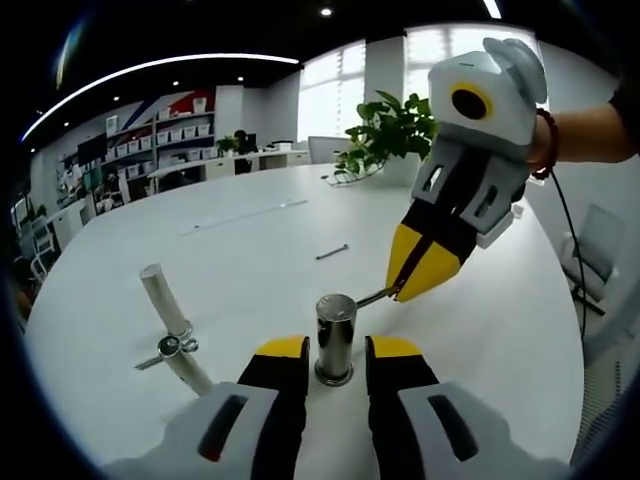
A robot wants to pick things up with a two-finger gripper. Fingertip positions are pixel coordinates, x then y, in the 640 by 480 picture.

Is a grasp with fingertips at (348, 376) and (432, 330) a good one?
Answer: No

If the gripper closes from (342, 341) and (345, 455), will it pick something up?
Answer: No

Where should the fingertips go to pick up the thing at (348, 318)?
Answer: [[298, 341], [370, 345]]

